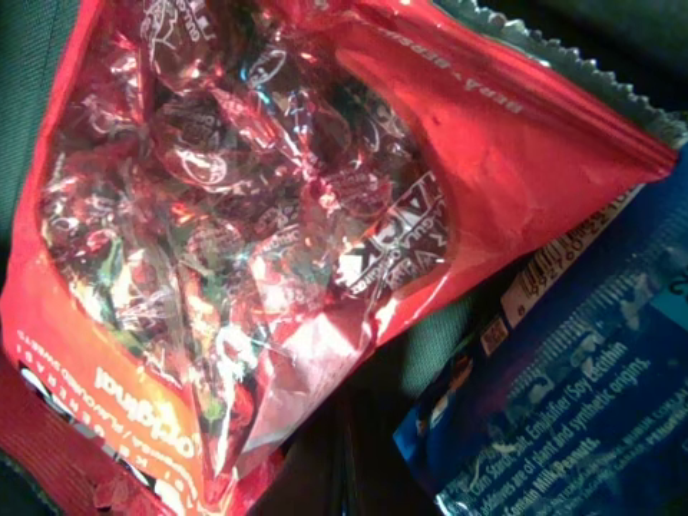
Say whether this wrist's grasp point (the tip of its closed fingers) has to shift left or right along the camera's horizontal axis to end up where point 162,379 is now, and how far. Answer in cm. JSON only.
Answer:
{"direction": "left", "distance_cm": 3.3}

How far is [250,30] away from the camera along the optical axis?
3.23 inches

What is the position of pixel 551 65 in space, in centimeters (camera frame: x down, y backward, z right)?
(-3.0, -7.2, 3.2)

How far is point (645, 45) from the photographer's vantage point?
3.41 inches

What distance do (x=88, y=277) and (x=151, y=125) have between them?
0.032 m

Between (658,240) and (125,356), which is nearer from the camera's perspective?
(658,240)

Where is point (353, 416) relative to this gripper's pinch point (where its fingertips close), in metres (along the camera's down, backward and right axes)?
(-0.007, 0.016, 0.003)

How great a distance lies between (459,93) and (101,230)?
0.070m

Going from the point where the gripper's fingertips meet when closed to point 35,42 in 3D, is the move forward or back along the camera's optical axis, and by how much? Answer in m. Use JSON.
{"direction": "forward", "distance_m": 0.025}

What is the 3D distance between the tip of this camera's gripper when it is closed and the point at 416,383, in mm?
35

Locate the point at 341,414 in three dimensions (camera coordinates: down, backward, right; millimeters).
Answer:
(27, -80, 0)

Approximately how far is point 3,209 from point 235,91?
105mm

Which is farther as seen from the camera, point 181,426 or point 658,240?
point 181,426

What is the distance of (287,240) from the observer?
8.0cm

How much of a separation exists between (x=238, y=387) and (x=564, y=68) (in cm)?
7.5

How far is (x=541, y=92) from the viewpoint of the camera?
7.1cm

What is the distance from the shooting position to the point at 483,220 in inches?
2.91

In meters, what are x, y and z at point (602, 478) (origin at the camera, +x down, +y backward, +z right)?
(0.035, -0.075, 0.042)

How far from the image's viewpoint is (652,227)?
67 millimetres

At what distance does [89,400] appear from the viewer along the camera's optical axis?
0.097 metres

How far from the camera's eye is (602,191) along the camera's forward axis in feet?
0.230

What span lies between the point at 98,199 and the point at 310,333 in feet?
0.163

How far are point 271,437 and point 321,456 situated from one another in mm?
19

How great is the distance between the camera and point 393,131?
0.251ft
